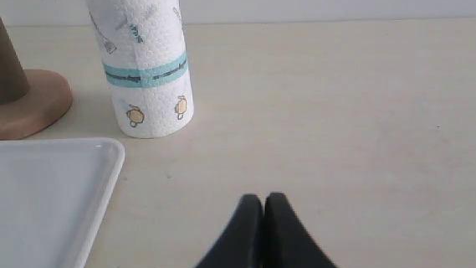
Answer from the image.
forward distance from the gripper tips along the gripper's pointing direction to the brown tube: 13.5 inches
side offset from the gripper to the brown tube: left: 10.7 inches
